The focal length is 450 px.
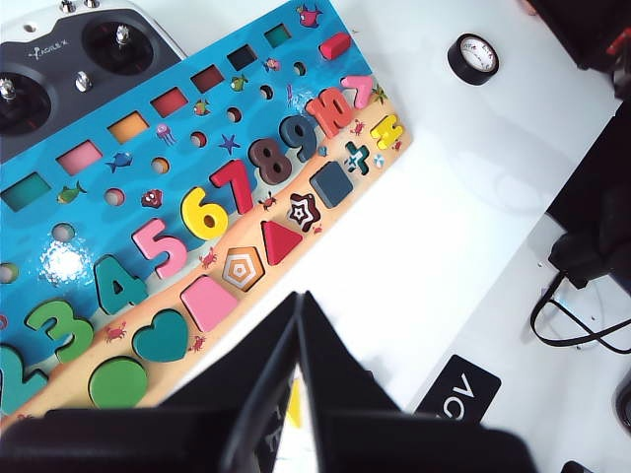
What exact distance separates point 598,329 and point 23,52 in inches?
23.37

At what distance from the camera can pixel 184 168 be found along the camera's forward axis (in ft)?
1.023

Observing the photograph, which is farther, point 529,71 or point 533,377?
point 529,71

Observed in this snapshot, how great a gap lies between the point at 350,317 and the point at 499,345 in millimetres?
184

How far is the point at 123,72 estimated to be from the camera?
316 millimetres

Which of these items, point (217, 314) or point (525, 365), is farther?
point (525, 365)

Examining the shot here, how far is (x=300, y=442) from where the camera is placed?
0.320 meters

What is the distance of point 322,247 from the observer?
37.6 cm

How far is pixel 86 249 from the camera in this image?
0.892 ft

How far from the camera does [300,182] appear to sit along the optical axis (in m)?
0.364

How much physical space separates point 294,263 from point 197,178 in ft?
0.321

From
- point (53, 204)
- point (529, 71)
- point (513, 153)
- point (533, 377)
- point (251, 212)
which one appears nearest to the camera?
point (53, 204)

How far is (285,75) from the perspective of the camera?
1.208 ft

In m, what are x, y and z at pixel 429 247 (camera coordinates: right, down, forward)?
(0.099, 0.010, 0.420)

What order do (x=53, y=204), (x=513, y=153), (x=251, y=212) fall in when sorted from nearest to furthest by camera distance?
(x=53, y=204), (x=251, y=212), (x=513, y=153)

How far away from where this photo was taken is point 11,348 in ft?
0.805

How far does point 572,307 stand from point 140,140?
473 mm

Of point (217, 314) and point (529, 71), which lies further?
point (529, 71)

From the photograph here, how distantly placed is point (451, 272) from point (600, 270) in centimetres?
18.5

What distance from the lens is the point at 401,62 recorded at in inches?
19.76

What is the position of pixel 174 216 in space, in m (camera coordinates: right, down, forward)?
(-0.101, -0.014, 0.303)

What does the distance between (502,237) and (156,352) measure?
345 mm

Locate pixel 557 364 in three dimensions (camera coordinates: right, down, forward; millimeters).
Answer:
(246, 133, 473)
